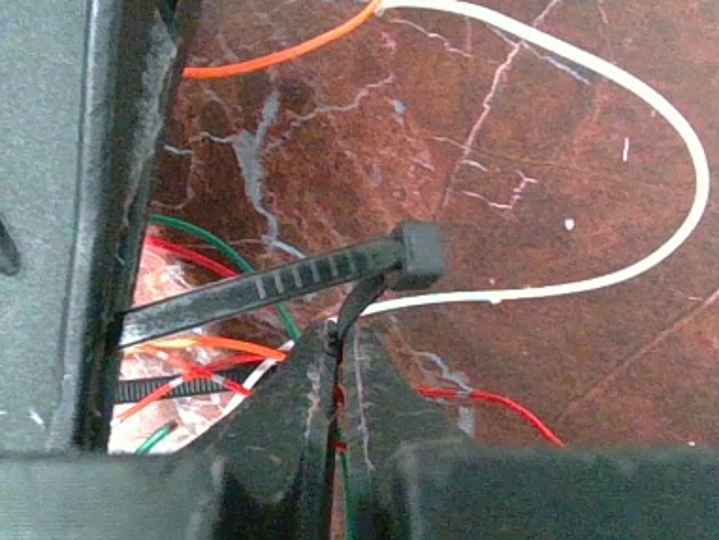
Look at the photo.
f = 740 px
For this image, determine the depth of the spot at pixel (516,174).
175 millimetres
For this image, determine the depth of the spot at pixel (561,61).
180 millimetres
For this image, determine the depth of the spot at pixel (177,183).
176 millimetres
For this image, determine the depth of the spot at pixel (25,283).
88 millimetres
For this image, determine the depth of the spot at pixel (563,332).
166 millimetres
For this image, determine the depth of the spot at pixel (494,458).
34 millimetres
